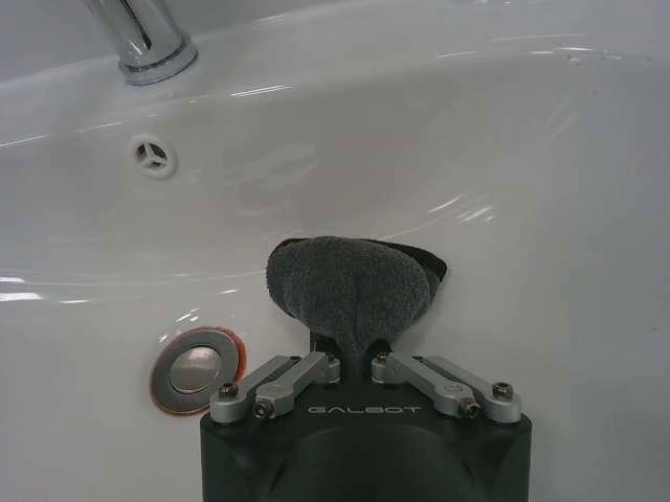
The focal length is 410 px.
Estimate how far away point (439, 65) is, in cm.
20.5
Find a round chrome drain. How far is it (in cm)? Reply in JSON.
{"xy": [203, 360], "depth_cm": 26.0}
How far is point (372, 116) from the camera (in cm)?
21.9
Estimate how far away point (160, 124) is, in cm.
23.7
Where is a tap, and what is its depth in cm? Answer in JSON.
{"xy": [154, 49], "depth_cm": 24.7}
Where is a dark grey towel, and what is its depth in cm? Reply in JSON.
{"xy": [357, 292], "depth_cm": 16.8}
